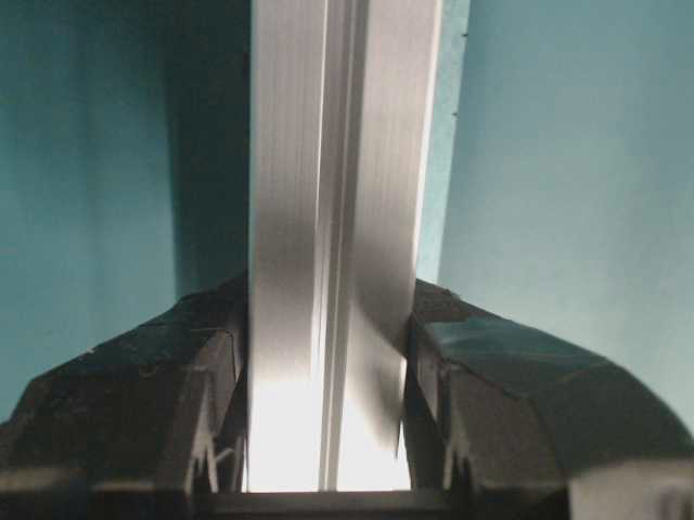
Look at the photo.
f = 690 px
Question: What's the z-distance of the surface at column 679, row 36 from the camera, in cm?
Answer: 17.0cm, roughly.

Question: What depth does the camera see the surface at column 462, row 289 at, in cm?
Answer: 19.4cm, roughly.

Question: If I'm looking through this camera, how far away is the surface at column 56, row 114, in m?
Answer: It's roughly 0.173m from the lens.

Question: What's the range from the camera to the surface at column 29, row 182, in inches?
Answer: Maybe 7.0in.

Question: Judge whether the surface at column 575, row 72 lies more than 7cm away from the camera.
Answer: Yes

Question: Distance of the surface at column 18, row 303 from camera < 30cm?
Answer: Yes

